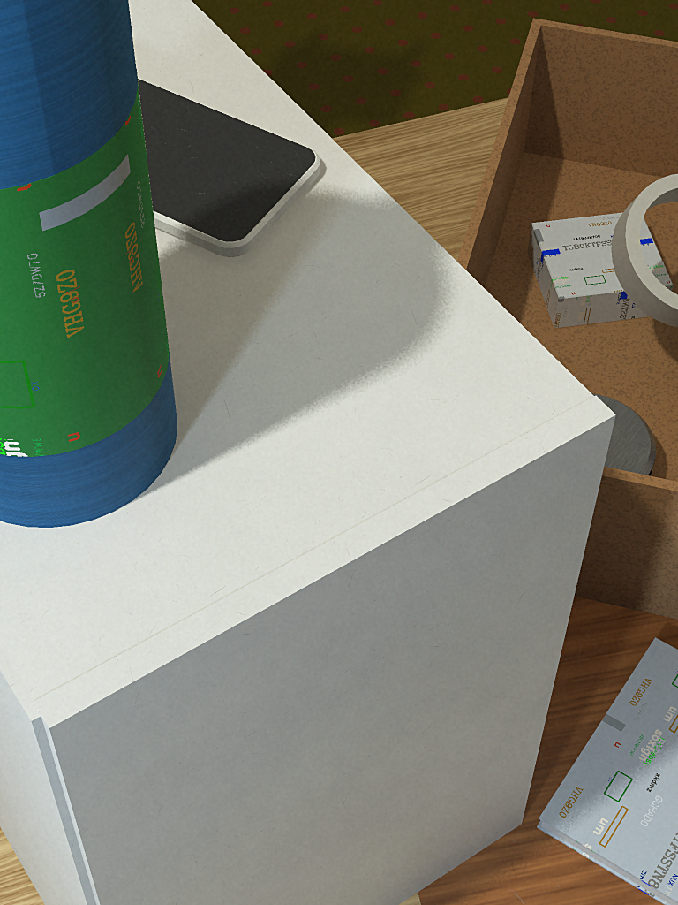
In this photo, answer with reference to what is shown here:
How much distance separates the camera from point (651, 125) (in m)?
1.139

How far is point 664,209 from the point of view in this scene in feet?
3.771

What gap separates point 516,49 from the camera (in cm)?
227.7

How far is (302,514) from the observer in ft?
1.778

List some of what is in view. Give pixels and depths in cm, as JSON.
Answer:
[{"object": "box", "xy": [586, 269], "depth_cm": 106.5}]

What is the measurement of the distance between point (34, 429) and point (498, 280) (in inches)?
25.68

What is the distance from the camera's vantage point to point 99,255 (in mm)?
454

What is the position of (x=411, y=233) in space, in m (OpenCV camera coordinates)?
(0.030, -0.090, 0.632)

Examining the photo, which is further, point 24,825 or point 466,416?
point 24,825

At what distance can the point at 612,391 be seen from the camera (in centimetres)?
103.7

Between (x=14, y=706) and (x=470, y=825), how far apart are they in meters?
0.350

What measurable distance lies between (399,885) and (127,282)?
433 mm

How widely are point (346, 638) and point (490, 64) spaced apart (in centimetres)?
181.8

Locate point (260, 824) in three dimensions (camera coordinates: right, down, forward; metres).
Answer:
(-0.032, 0.154, 0.636)

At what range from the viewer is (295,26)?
2308 millimetres

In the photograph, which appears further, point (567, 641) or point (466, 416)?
point (567, 641)

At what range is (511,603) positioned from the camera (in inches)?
24.90

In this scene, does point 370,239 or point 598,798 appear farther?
point 598,798
